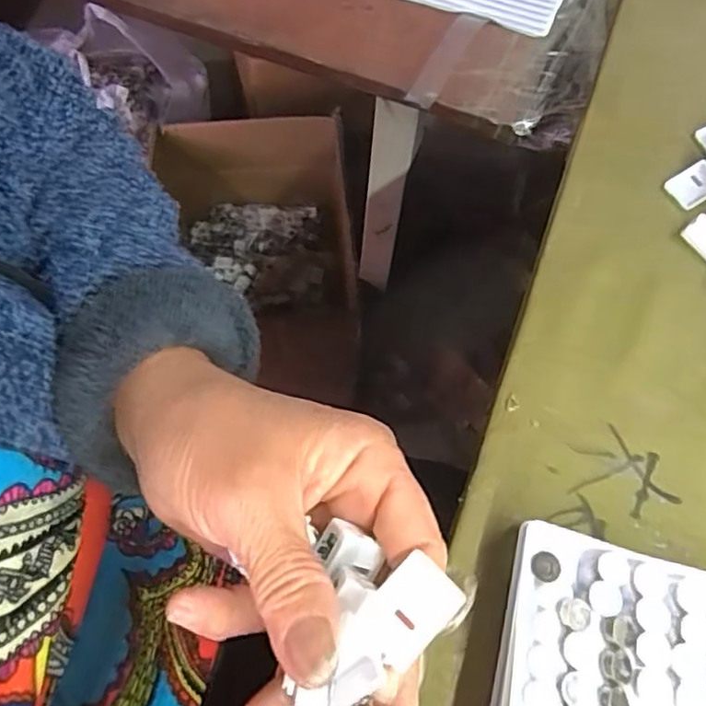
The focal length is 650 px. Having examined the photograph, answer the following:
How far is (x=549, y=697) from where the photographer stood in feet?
0.810

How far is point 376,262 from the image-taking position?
793mm

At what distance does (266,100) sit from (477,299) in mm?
486

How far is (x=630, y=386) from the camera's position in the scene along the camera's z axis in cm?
31.7

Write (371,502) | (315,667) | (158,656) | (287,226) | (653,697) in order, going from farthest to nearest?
1. (287,226)
2. (158,656)
3. (653,697)
4. (371,502)
5. (315,667)

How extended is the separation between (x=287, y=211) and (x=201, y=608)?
95.5 cm

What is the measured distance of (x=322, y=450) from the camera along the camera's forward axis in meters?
0.223

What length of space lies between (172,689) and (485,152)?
0.875 meters

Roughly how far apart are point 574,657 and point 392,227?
0.541m

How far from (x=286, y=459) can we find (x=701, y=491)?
7.72 inches

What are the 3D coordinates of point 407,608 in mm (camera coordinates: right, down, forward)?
(15, 71, 194)

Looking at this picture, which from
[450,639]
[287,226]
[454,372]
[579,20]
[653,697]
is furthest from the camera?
[287,226]

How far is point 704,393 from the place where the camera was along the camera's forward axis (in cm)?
31.7

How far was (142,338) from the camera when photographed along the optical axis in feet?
0.778

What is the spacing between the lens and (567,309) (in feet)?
1.082

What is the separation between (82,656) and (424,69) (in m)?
0.404

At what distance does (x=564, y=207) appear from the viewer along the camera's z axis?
34.9cm

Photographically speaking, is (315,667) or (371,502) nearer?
(315,667)

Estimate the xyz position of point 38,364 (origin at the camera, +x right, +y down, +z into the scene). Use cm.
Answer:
(-11.8, 0.3, 24.4)

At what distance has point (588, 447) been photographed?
0.304m

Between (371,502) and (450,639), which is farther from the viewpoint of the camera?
(450,639)

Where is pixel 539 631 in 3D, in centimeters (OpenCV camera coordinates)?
(6.9, 10.2, 25.8)

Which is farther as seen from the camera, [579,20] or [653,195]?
[579,20]
